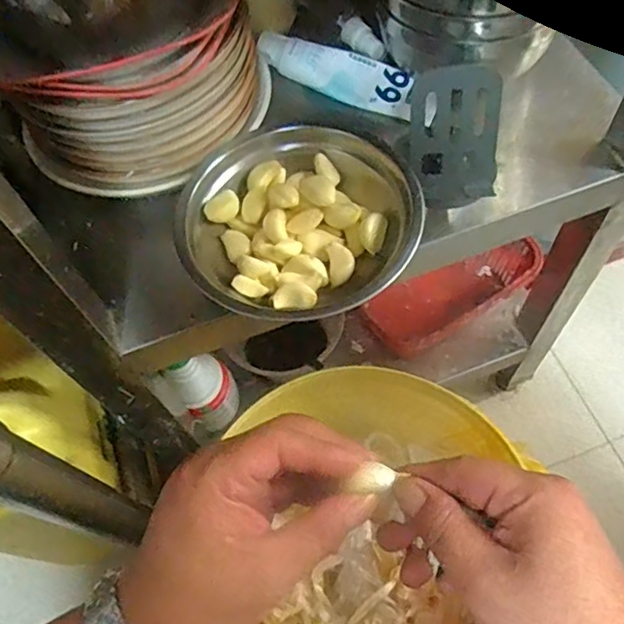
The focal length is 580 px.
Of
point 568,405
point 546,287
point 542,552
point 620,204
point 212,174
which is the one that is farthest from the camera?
point 568,405

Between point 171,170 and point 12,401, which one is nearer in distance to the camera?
point 171,170

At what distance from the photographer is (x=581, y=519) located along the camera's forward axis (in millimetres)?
246

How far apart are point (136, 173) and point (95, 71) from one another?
0.081 meters

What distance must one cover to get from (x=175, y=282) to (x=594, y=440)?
0.610 metres

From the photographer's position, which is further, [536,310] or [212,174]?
[536,310]

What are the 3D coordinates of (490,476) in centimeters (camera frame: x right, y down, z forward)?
(8.3, 7.6, 27.0)

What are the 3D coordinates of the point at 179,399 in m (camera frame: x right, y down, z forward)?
(-0.134, 0.088, 0.588)

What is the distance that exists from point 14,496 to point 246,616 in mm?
183

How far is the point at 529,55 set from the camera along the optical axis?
468mm

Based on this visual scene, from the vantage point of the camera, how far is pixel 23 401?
54.2 cm

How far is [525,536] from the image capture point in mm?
242

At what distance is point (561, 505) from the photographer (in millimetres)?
247

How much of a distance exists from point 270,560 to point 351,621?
30.0 centimetres

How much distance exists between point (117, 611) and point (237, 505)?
72 mm

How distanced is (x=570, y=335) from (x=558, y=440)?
17.0 centimetres

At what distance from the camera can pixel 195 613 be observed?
25.9cm

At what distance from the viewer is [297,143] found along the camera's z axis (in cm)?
43.4

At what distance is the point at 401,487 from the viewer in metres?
0.290

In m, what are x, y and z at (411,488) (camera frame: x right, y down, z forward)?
(0.049, 0.086, 0.285)

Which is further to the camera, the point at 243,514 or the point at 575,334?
the point at 575,334

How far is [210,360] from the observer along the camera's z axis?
0.593 metres

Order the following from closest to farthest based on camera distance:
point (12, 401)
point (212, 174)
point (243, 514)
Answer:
point (243, 514), point (212, 174), point (12, 401)
